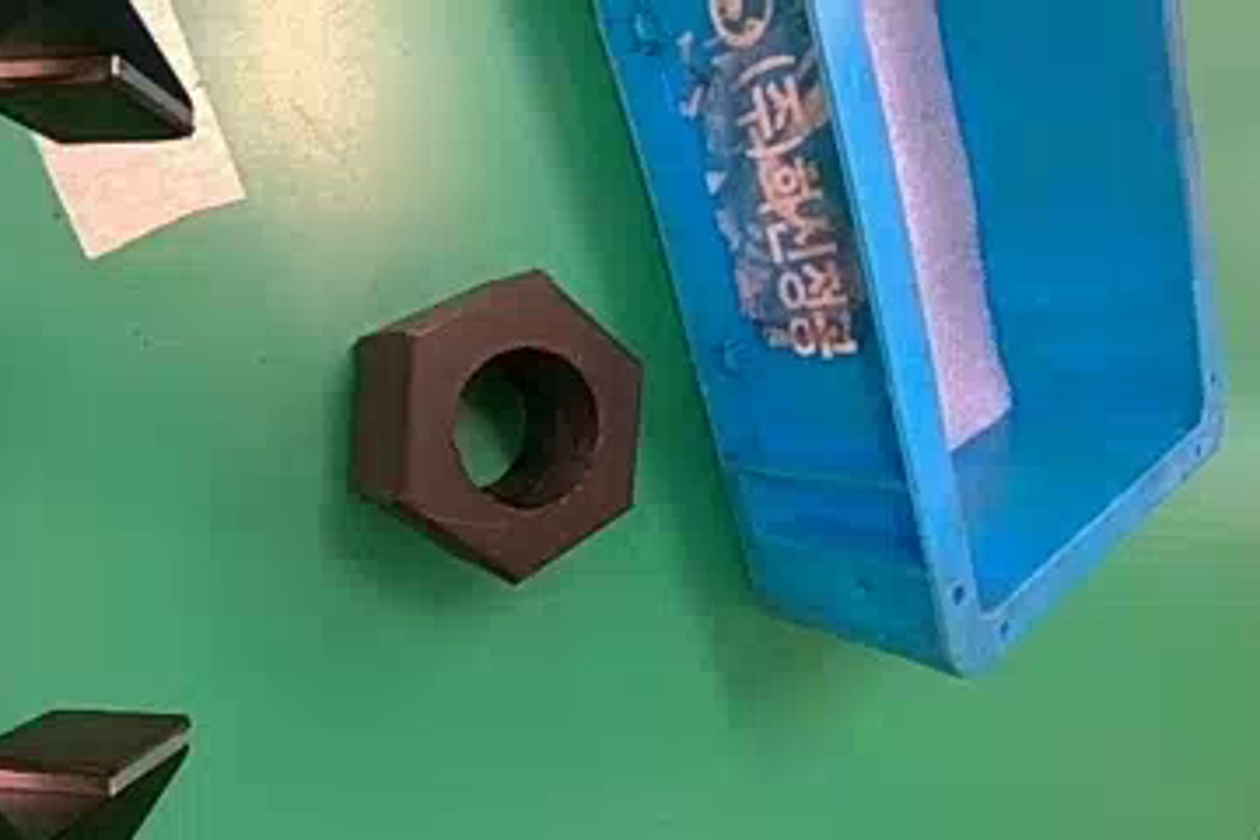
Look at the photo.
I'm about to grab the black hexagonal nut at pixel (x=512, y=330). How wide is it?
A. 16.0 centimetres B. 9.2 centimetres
B
